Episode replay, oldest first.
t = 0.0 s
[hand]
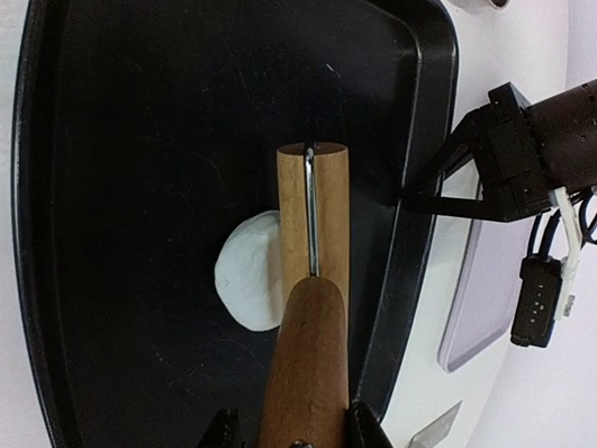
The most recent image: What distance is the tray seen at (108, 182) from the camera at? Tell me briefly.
14.1 centimeters from the camera.
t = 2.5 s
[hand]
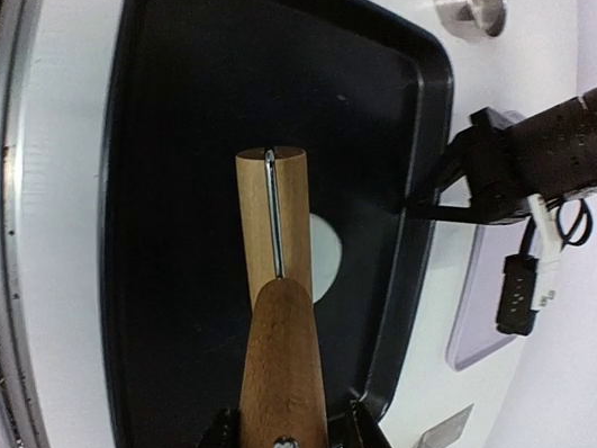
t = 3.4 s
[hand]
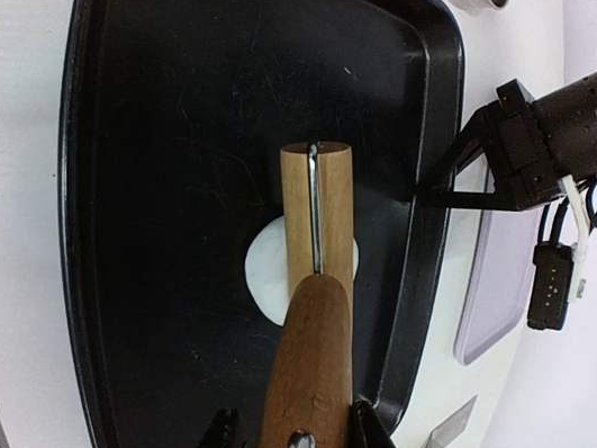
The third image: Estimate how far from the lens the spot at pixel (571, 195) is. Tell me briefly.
Approximately 18.1 centimeters.
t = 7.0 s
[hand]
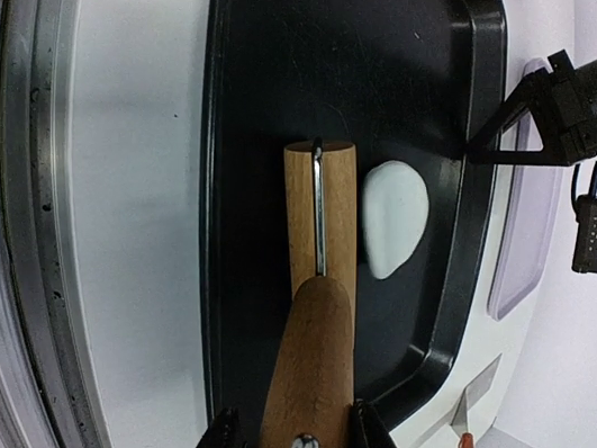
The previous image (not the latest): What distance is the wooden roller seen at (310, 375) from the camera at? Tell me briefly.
9.4 centimeters from the camera.
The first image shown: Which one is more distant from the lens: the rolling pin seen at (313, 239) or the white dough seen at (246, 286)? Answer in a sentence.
The white dough is deeper.
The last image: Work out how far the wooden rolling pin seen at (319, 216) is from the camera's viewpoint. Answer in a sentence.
I'd estimate 14.7 centimeters.
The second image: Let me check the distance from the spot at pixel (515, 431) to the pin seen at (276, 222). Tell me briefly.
Best guess: 75.9 centimeters.
